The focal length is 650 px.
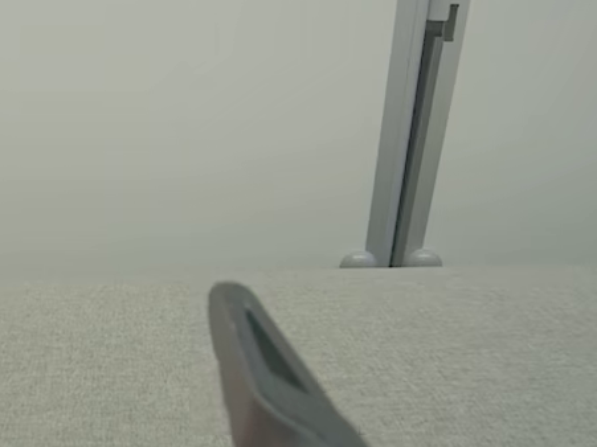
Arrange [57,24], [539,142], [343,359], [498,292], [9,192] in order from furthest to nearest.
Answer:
[539,142] → [9,192] → [57,24] → [498,292] → [343,359]

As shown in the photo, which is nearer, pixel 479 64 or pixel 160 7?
pixel 160 7

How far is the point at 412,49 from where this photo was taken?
707mm

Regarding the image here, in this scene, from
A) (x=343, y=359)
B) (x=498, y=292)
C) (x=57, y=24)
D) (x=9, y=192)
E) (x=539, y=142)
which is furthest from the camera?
(x=539, y=142)

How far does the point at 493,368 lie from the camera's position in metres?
0.357

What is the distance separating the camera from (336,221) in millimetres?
765

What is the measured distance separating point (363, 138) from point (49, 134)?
0.331 meters

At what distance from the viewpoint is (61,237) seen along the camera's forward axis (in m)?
0.708

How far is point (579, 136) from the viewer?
776 millimetres

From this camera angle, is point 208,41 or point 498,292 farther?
point 208,41

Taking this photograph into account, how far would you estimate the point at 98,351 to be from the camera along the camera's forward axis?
0.340 meters

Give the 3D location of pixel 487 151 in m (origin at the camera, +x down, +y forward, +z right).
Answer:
(-0.075, 0.766, 0.190)

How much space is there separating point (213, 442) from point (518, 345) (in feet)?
0.589

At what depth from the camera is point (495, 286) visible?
45.6cm

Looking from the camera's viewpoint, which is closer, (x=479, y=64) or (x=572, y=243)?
(x=479, y=64)

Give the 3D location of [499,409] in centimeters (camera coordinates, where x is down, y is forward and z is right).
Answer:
(8.5, 32.5, 8.8)

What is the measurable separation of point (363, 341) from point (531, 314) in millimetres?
108

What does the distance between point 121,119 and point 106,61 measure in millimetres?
62

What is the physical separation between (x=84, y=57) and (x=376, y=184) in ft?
1.120

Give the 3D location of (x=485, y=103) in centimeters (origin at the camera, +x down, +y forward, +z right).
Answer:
(-12.1, 74.4, 18.2)

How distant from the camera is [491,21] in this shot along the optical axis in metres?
0.709

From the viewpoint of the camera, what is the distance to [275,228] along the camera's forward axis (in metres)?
0.753

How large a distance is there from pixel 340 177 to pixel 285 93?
0.114m
